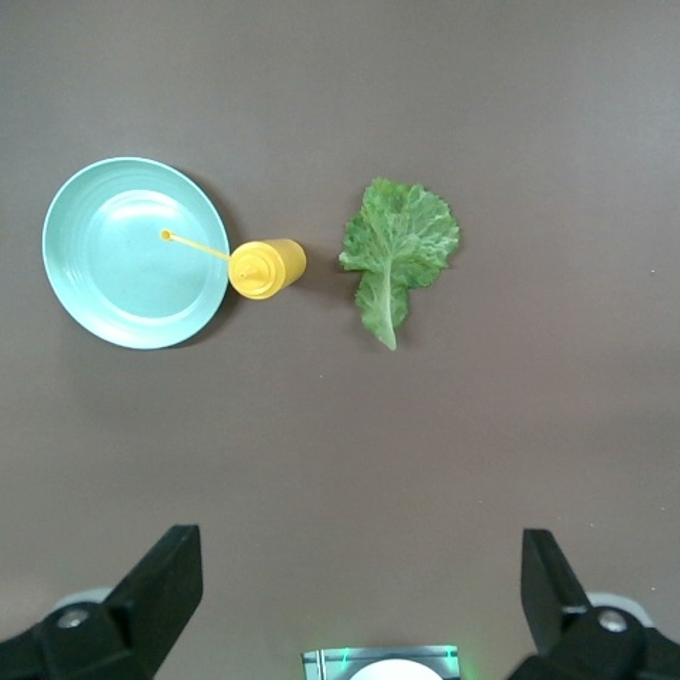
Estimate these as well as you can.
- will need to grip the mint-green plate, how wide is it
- Around 16.5 cm
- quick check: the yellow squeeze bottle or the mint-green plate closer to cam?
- The yellow squeeze bottle
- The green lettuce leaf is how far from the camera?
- Around 57.0 cm
